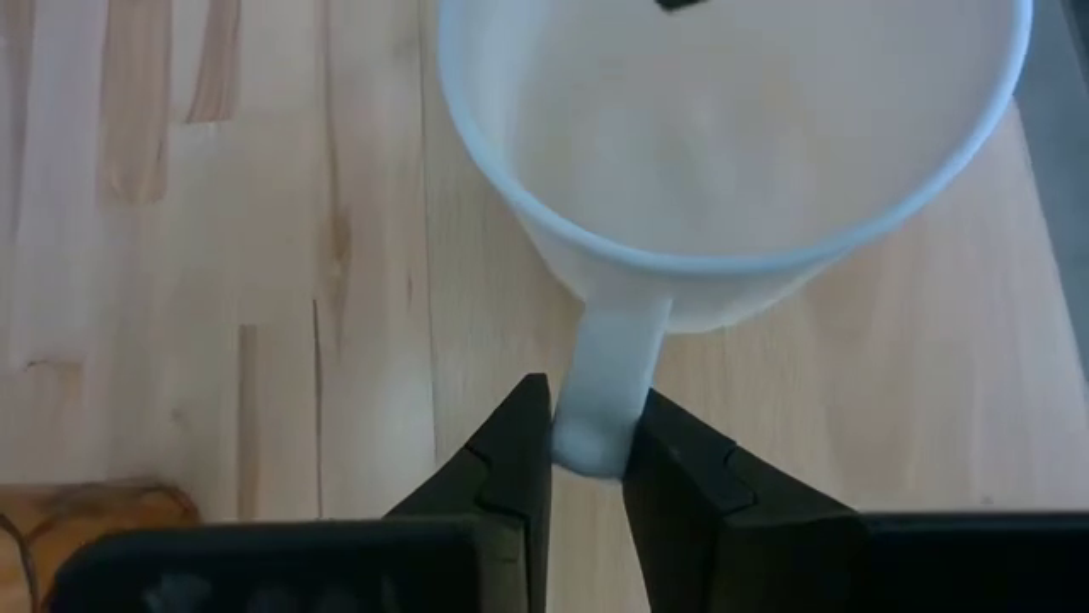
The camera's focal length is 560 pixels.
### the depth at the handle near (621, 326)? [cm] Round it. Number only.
9

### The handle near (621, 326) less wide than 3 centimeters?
yes

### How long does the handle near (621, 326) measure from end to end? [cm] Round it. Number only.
3

